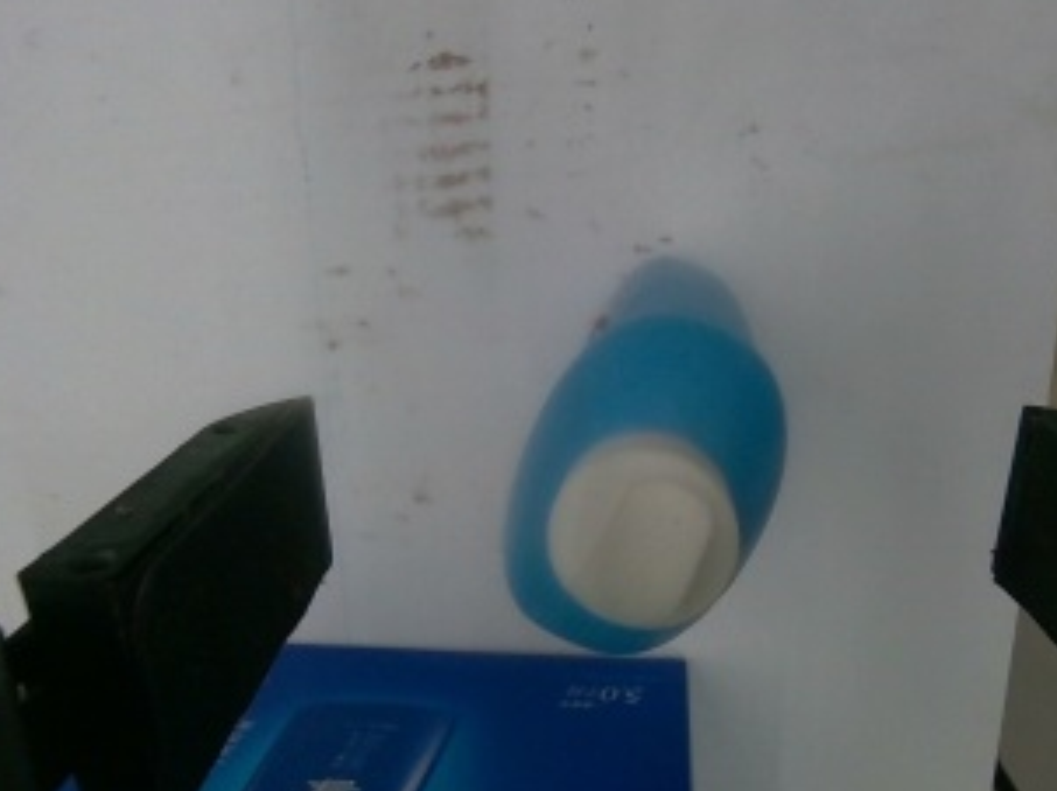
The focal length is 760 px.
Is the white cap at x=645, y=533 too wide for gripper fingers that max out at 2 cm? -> yes
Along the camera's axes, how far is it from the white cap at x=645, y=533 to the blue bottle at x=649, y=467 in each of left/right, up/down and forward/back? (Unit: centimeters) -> 0.0 cm right, 1.2 cm up, 0.3 cm back
